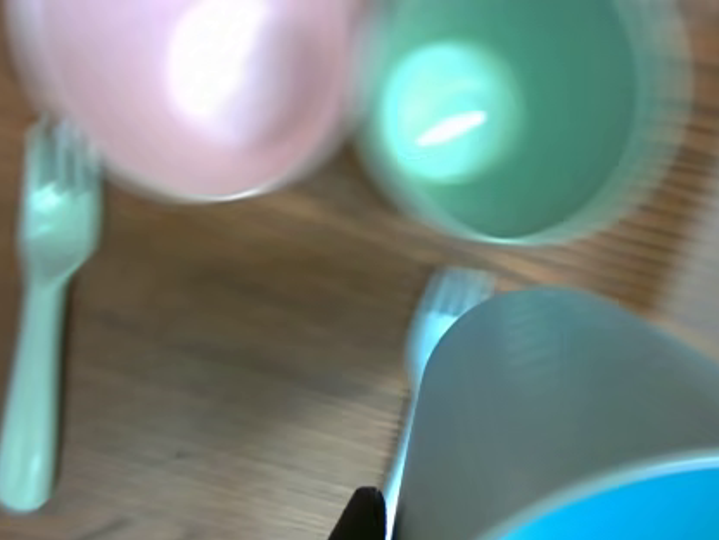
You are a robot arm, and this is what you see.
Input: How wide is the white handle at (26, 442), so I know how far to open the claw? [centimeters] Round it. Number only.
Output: 2
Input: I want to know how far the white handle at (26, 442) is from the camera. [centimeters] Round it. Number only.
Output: 22
